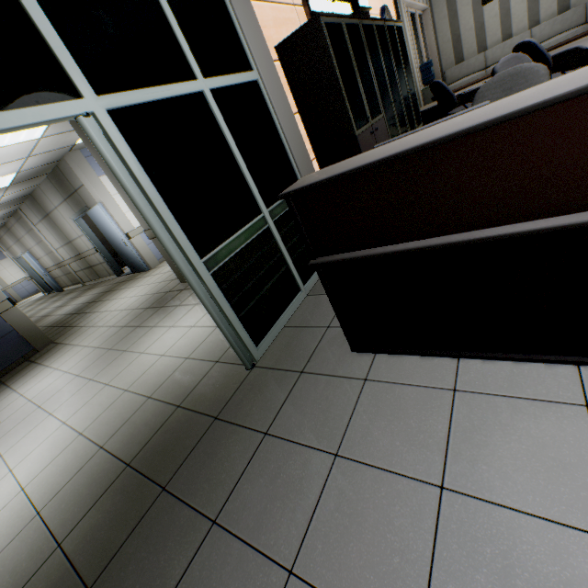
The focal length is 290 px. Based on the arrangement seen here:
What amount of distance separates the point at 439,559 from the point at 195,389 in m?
2.05

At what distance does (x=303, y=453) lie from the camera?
1.61 m

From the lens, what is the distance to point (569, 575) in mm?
898

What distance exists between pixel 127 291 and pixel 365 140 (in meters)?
6.54

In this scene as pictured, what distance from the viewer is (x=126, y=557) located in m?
1.54

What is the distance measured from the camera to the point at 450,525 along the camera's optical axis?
3.63 feet

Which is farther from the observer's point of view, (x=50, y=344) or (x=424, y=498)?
(x=50, y=344)

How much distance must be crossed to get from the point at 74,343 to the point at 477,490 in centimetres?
634

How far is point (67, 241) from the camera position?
10.1 metres

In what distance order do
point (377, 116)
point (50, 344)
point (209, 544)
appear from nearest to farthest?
point (209, 544) < point (377, 116) < point (50, 344)

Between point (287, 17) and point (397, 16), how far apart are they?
202 inches

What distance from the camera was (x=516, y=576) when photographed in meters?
0.94

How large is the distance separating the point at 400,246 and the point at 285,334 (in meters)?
1.50

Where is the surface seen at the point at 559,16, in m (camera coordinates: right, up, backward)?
(7.75, 8.07, -8.57)

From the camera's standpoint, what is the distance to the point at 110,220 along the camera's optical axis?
7594 millimetres

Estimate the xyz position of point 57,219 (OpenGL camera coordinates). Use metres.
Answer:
(-7.59, 2.40, -9.43)

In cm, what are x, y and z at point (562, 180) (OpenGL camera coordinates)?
(94, 40, -103)

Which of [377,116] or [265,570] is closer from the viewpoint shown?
[265,570]

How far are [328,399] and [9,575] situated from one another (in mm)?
2172

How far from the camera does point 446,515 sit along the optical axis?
114cm

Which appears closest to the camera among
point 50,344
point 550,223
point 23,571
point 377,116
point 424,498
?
point 550,223

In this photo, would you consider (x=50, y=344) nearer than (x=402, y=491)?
No

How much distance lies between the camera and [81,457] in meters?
2.43
